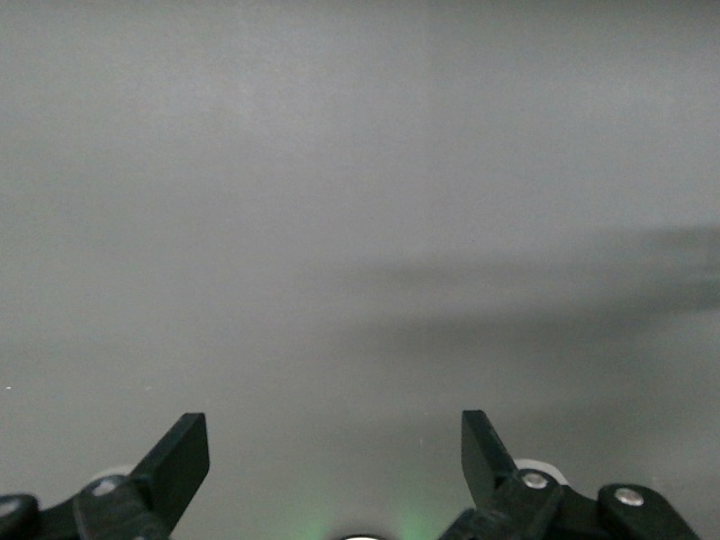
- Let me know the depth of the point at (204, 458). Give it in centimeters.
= 14.8
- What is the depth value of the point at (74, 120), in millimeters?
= 508
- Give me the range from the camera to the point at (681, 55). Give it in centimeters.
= 50.9
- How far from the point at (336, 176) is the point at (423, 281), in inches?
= 6.9
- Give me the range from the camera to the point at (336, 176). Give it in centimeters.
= 53.2
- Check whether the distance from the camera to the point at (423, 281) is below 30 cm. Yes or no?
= no
